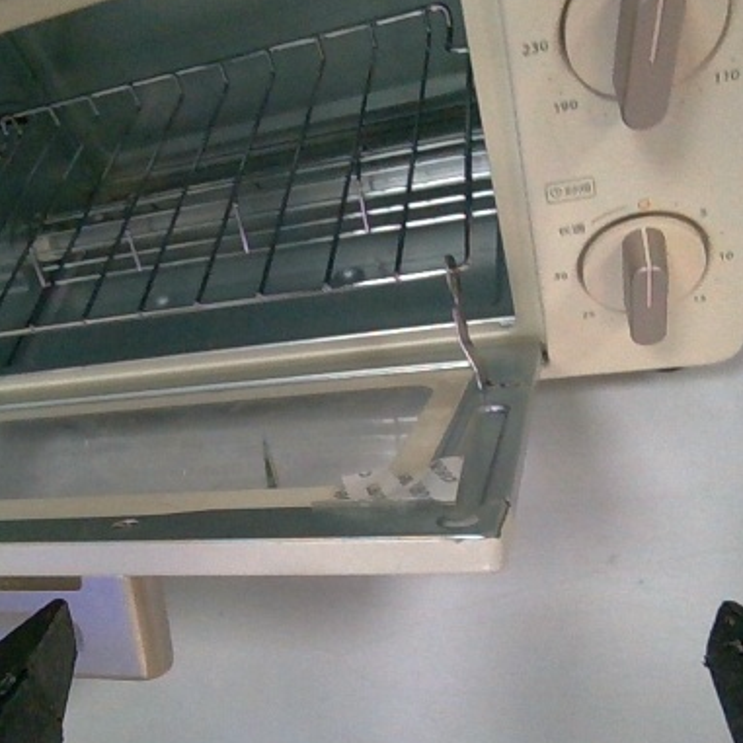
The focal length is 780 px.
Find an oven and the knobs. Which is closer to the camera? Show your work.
Oven: pixel (504, 86), depth ≈ 19.6 cm
Knobs: pixel (642, 38), depth ≈ 16.8 cm
Depths: 16.8 < 19.6
Closer: knobs
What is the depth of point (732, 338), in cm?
25.2
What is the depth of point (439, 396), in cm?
27.1
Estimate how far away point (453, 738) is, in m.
0.245
